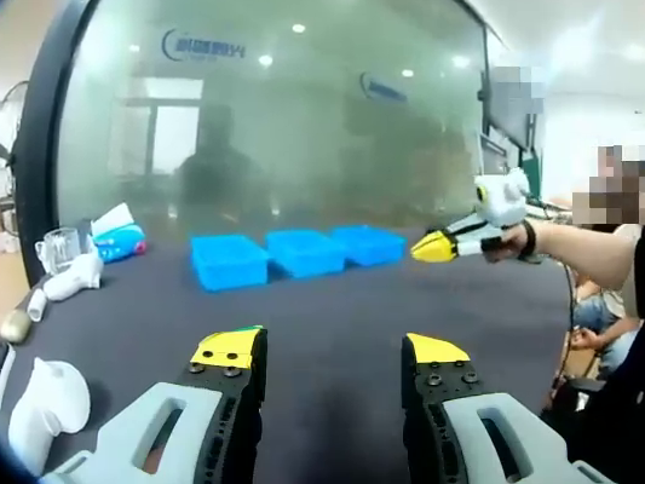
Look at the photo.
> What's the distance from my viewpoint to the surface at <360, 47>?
Approx. 70.0 cm.
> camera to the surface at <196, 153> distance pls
Approx. 56.3 cm.
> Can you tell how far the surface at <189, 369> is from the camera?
Approx. 7.3 cm.
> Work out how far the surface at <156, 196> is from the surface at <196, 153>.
Approx. 15.0 cm.
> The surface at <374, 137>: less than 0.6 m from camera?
No.
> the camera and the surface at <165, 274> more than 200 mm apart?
Yes.
